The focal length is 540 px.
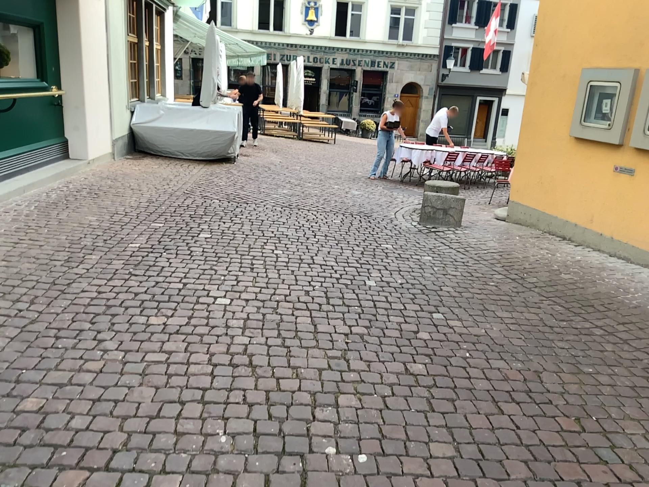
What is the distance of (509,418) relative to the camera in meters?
2.42

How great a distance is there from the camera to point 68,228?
4832 mm

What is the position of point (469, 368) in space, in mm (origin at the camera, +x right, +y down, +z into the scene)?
(797, 660, 2871)

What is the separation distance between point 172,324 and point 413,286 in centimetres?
188

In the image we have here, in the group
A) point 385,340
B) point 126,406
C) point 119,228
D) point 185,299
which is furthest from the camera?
point 119,228

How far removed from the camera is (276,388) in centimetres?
251

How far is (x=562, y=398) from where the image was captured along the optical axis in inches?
104

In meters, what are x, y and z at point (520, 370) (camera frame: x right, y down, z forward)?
(1.08, 0.68, 2.89)

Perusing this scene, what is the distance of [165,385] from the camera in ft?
8.06

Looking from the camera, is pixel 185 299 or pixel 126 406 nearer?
pixel 126 406

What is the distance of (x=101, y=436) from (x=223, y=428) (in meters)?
0.46

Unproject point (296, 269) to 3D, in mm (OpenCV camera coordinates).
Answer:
(-180, 200, 4297)

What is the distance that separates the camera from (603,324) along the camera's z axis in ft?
12.2

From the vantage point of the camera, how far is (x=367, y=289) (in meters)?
3.98

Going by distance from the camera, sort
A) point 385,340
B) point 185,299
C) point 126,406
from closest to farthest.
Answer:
point 126,406
point 385,340
point 185,299

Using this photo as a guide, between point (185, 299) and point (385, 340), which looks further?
point (185, 299)

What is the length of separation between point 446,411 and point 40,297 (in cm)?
251

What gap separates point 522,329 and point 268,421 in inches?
76.5

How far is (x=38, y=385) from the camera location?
239 cm

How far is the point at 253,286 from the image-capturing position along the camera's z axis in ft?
12.5

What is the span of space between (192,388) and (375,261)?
2564mm

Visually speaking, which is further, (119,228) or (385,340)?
(119,228)

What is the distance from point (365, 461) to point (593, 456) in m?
0.96
